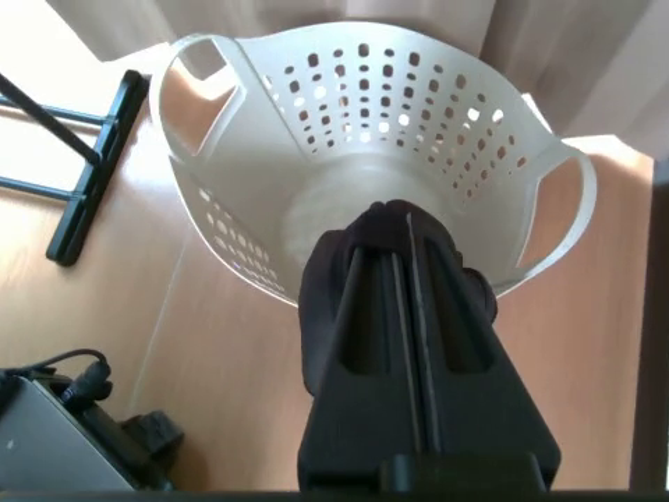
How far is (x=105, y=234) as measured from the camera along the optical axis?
86.3 cm

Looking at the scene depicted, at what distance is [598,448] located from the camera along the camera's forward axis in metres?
0.68

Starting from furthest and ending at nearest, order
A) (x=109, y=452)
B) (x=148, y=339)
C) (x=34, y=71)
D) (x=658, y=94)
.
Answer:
(x=34, y=71) > (x=148, y=339) > (x=658, y=94) > (x=109, y=452)

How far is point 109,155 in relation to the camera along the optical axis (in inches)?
34.98

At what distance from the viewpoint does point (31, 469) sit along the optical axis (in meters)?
0.53

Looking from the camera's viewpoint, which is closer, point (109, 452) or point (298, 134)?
point (109, 452)

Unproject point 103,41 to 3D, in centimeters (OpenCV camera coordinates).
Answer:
(-43.9, -40.2, 89.0)

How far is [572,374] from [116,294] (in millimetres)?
799

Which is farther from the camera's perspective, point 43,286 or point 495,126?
point 43,286

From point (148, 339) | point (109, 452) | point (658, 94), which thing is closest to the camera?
point (109, 452)

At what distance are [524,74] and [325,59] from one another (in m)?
0.32

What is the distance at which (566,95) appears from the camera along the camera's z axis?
701mm

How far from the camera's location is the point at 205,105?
0.93 meters

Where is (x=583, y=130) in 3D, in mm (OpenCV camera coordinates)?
(444, -215, 770)

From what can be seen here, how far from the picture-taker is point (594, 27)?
577 millimetres

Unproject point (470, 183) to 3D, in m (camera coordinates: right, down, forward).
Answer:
(0.215, -0.106, 0.694)

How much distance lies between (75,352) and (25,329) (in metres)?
0.21

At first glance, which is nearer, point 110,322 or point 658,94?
point 658,94

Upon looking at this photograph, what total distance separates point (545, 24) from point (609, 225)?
0.39 meters

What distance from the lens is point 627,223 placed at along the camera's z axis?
77.9 cm

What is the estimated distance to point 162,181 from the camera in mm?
881

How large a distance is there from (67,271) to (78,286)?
0.04 m

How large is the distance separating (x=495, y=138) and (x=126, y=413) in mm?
724
